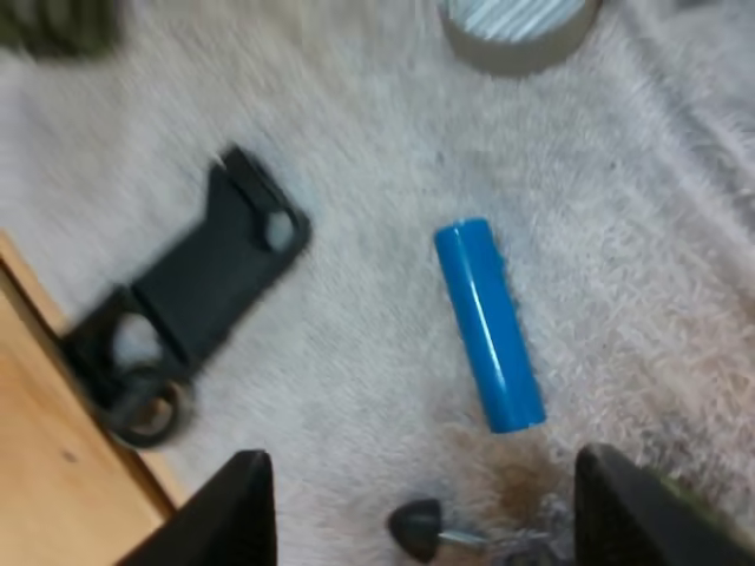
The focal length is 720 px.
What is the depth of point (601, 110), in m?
0.223
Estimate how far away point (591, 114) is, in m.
0.223
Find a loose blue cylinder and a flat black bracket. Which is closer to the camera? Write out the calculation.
Loose blue cylinder: at (490, 324), depth ≈ 21.4 cm
Flat black bracket: at (195, 296), depth ≈ 23.8 cm
Comparison: 21.4 < 23.8
Answer: loose blue cylinder
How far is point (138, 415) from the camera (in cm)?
23.8
